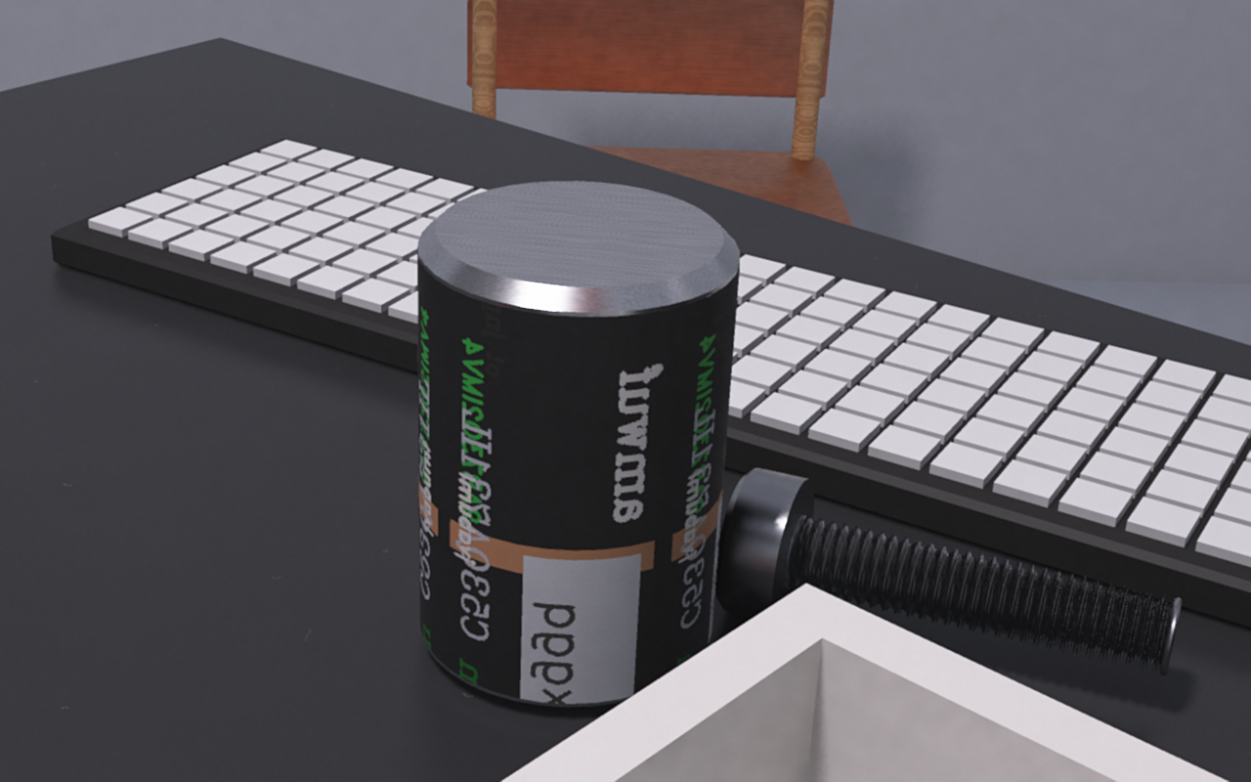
Q1. depth of the keyboard @ (803, 377)
Answer in a sentence.
A1. Its depth is about 0.573m.

Q2. depth of the spot at pixel (79, 133)
Answer in a sentence.
A2. Its depth is about 0.799m.

Q3. depth of the can @ (572, 437)
Answer in a sentence.
A3. Its depth is about 0.405m.

Q4. depth of the bolt @ (918, 578)
Answer in a sentence.
A4. Its depth is about 0.458m.

